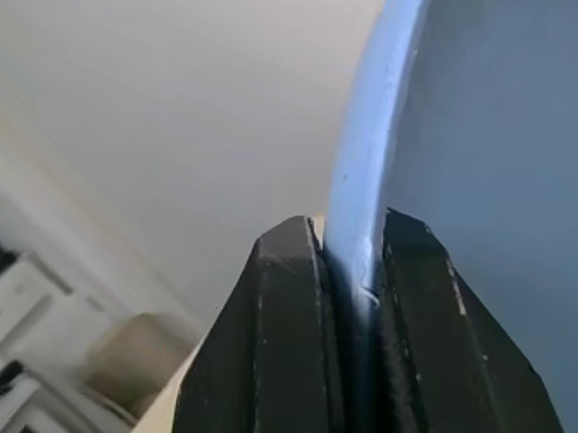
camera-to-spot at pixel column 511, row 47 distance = 143 millimeters
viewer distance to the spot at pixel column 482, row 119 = 136 millimeters
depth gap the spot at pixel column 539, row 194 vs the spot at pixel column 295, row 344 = 85 millimeters
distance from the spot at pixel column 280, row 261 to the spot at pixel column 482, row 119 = 76 millimeters
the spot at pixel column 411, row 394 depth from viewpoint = 64 millimeters
